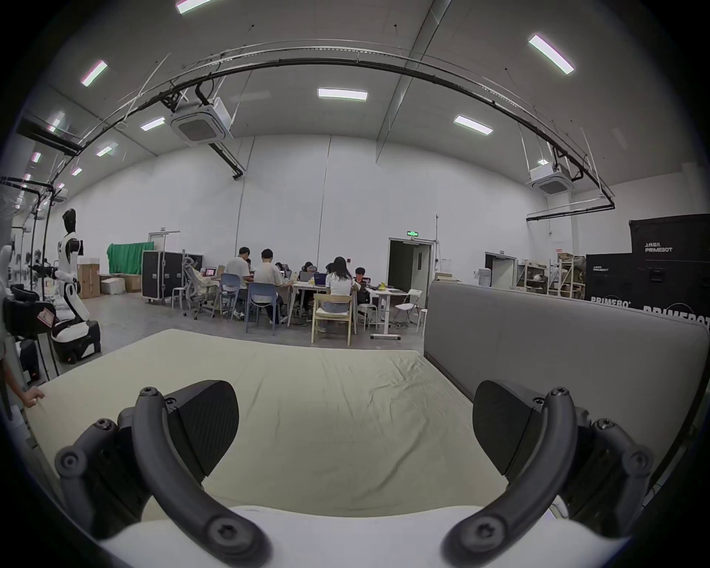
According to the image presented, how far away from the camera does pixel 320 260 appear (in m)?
6.019

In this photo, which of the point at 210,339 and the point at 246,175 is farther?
the point at 246,175

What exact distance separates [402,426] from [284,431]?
0.408m

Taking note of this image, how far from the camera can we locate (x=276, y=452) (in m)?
0.463

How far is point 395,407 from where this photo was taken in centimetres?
75.4

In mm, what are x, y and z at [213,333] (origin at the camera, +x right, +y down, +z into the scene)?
(-2142, 747, 2669)

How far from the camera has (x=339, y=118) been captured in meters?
4.915

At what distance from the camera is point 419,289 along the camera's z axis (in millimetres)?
6991

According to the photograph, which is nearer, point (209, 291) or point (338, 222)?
point (209, 291)

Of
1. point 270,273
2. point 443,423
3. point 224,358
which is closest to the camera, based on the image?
point 443,423

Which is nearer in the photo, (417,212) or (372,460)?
(372,460)

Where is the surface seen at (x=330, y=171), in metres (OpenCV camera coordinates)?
(-0.764, -3.483, 5.862)

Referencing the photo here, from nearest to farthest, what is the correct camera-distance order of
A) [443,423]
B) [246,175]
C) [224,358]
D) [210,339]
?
[443,423] → [224,358] → [210,339] → [246,175]

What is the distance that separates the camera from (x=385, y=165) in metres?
6.040

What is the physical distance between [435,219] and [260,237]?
550.4cm

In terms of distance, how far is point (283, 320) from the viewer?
374.0cm

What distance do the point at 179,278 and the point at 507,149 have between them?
1078.9 cm

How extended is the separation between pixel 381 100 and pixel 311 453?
20.862 ft

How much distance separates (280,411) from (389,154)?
23.943ft

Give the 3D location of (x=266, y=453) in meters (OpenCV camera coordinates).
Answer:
(-0.260, 0.493, 0.449)

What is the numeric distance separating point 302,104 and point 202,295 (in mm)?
5353

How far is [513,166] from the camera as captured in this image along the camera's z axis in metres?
5.769

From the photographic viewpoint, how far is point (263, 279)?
302.0 centimetres
